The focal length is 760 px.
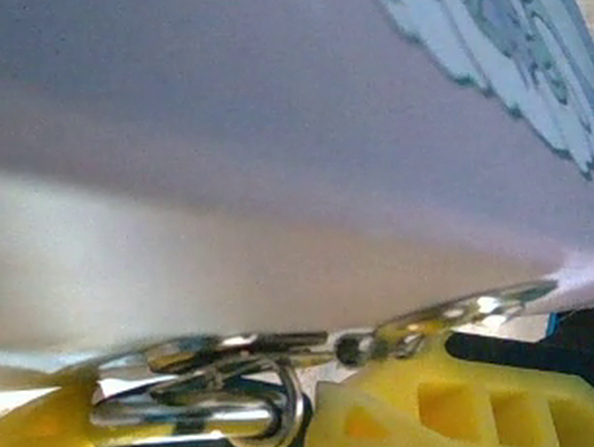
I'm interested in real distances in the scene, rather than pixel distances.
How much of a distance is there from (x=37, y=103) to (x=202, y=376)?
0.185 ft

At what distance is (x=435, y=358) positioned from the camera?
137 millimetres

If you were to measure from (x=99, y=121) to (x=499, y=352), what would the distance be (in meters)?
0.124

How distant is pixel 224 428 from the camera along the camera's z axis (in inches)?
3.10

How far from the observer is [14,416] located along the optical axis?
0.261 feet

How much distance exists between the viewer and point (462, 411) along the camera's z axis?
0.134 m

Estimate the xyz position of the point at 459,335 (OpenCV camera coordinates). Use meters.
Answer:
(0.028, 0.019, 0.141)

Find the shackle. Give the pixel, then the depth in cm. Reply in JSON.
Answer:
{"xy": [214, 412], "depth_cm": 7.8}

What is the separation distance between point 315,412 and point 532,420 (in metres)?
0.064

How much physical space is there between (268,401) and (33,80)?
0.057 m

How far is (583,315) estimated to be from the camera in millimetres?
181

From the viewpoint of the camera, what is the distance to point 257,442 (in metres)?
0.080

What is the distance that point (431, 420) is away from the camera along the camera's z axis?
5.39 inches

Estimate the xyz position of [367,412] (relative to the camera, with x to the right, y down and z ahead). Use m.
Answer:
(0.007, 0.020, 0.085)

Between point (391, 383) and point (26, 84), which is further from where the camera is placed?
point (391, 383)

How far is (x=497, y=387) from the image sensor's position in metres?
0.137
